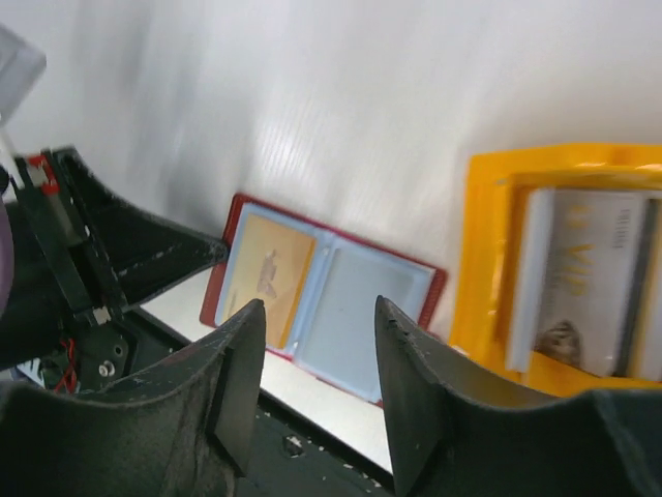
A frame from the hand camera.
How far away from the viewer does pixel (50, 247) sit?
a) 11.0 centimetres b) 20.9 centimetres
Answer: b
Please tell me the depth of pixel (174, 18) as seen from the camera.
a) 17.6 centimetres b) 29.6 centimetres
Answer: b
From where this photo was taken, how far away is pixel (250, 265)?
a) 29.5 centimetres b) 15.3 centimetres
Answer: a
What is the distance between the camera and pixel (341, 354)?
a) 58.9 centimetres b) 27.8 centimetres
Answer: b
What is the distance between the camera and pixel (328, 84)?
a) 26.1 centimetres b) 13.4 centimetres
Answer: a
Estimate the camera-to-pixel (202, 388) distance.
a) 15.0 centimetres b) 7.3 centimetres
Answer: b
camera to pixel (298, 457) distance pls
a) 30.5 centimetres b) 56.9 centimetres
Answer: a
